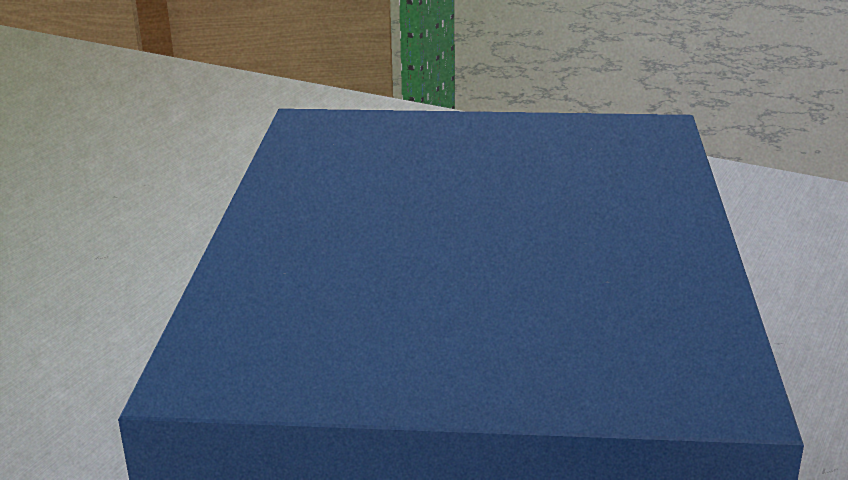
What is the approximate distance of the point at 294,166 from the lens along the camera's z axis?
491 millimetres

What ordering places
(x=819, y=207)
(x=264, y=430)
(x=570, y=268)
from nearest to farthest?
(x=264, y=430) → (x=570, y=268) → (x=819, y=207)

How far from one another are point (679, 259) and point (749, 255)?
74 millimetres

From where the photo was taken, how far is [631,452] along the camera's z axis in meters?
0.33

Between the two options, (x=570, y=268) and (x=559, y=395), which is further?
(x=570, y=268)

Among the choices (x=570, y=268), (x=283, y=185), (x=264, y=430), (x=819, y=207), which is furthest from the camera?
(x=819, y=207)

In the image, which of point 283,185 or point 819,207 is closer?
point 283,185

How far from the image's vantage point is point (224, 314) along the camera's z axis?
385 millimetres

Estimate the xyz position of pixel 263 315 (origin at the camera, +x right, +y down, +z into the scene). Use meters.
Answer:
(-0.055, 0.026, 0.384)

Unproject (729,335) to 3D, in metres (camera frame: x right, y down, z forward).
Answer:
(0.100, 0.031, 0.369)

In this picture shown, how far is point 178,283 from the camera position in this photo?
46.1 cm

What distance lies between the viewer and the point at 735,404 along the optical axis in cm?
33.6

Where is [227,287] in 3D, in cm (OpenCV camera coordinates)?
(-7.0, 1.7, 40.1)

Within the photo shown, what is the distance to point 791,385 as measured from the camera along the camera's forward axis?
0.39 m

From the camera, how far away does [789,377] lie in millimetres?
396

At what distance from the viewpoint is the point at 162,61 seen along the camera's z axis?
699mm

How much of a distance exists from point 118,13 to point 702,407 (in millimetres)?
1736

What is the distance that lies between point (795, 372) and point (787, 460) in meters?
0.08

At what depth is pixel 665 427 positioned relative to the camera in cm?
32.7

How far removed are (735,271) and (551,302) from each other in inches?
2.79

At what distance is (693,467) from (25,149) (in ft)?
1.31

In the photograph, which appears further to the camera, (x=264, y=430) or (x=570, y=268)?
(x=570, y=268)

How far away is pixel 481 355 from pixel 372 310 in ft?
0.15
